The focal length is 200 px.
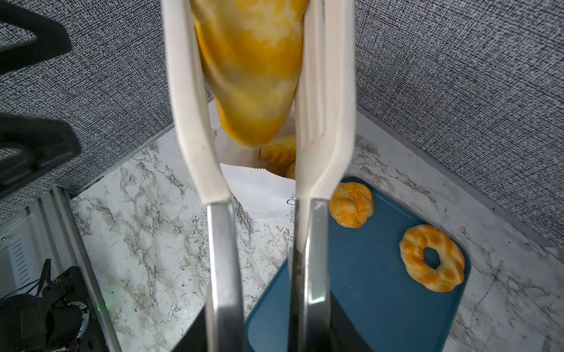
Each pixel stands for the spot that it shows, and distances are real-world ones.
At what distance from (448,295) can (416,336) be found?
0.09 meters

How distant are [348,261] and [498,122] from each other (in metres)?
0.36

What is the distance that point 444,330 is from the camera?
1.068 ft

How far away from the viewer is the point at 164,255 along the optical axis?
1.379 ft

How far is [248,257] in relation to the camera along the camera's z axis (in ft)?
1.33

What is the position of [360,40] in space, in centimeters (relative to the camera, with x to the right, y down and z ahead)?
(20.3, -28.0, 45.7)

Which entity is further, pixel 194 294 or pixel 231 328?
pixel 194 294

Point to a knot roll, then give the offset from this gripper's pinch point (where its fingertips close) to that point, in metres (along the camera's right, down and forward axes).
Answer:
(351, 204), offset (0.149, 0.013, 0.282)

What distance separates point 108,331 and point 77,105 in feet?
1.46

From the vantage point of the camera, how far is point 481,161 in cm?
40.7

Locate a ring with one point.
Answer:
[432,257]

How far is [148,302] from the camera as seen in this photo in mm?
387

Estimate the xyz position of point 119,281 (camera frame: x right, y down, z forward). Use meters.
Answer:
(-0.317, 0.218, 0.407)

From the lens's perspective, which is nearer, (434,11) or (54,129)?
(54,129)

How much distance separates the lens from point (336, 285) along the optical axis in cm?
36.6

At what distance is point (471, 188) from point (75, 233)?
90.1 cm

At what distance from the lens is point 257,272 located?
1.288ft

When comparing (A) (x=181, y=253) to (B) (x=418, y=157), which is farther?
(B) (x=418, y=157)

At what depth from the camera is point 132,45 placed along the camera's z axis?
441mm
